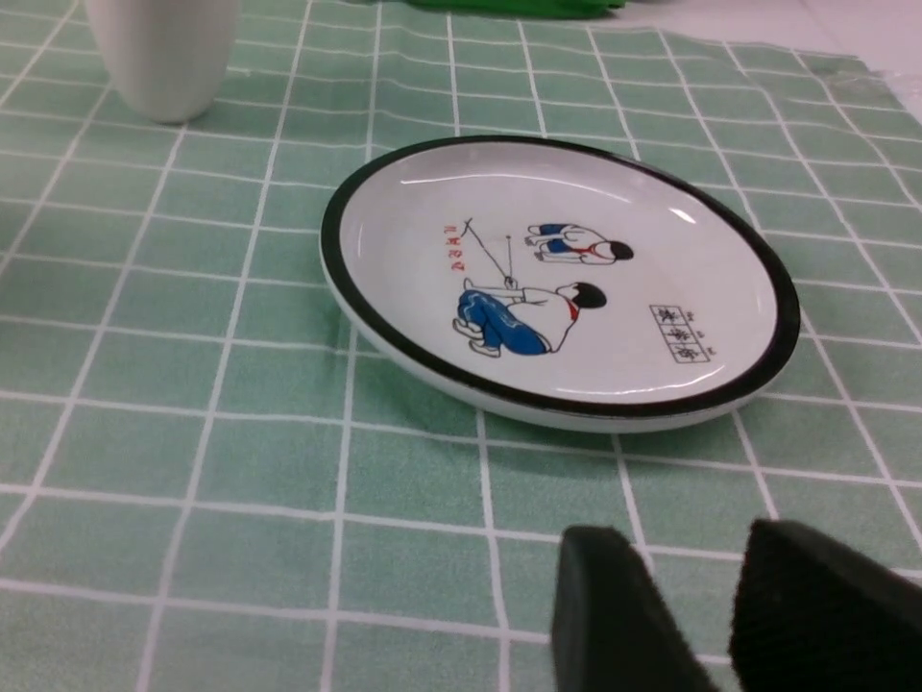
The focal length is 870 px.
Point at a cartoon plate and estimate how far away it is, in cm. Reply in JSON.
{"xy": [549, 277], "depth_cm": 36.8}
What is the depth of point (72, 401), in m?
0.303
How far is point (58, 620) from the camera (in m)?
0.241
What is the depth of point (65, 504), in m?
0.270
